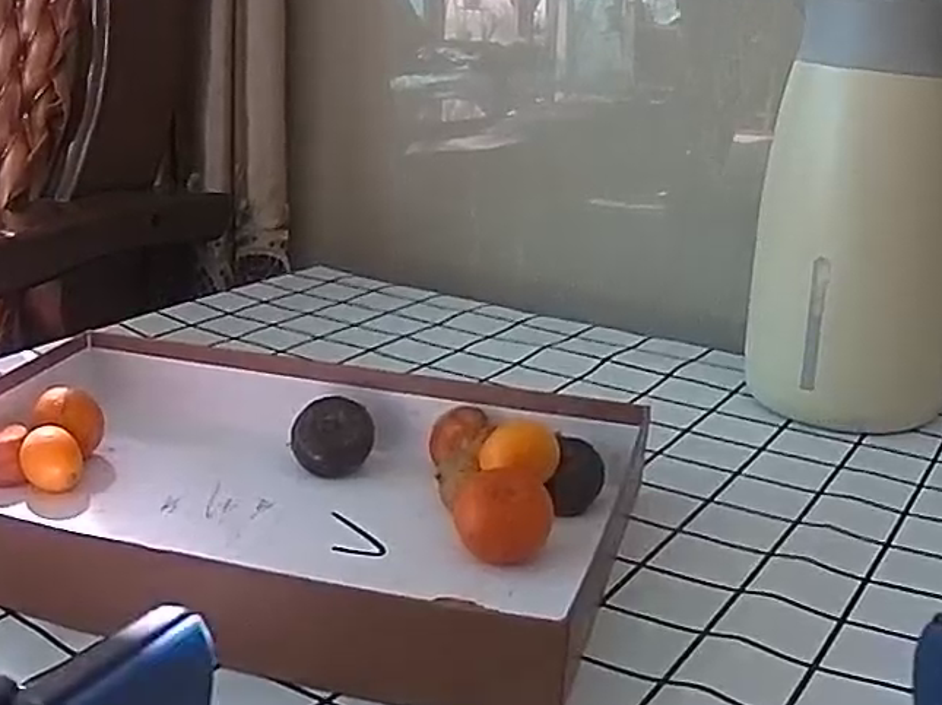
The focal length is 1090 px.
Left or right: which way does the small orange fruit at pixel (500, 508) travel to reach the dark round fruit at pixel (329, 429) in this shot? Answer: Left
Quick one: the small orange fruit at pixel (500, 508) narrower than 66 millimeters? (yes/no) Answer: Yes
